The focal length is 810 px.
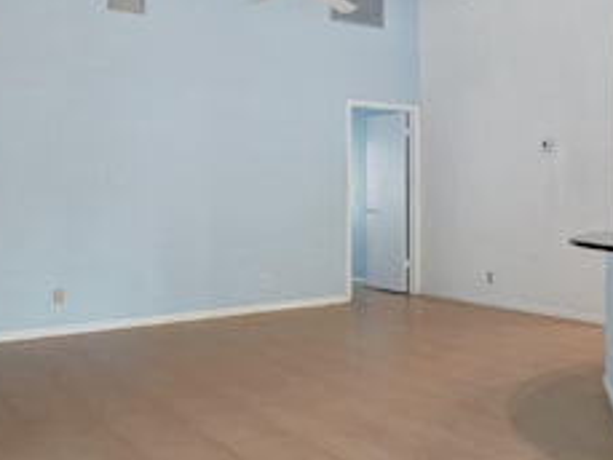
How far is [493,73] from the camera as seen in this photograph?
7.23m

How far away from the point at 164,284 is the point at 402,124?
2888mm

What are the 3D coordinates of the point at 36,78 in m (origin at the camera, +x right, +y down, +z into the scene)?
(-1.94, -1.15, 6.51)

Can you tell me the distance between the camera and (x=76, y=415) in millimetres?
4474

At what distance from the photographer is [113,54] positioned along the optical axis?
266 inches

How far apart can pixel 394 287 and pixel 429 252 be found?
0.60m

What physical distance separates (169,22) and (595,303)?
419 cm

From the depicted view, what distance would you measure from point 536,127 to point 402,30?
196 cm

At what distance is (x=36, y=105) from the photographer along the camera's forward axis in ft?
21.4

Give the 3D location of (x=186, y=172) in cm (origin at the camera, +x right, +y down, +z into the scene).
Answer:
(-94, -50, 706)

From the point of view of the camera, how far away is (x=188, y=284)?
7.11 metres

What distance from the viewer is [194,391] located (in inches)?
189

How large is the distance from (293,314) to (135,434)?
3236 millimetres

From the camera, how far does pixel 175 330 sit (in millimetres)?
6706

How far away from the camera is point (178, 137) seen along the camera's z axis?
7.03 meters

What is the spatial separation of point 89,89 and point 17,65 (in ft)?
1.70

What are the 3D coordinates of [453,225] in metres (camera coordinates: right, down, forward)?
(1.47, -0.04, 7.82)

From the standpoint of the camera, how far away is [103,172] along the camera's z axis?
6.76 m
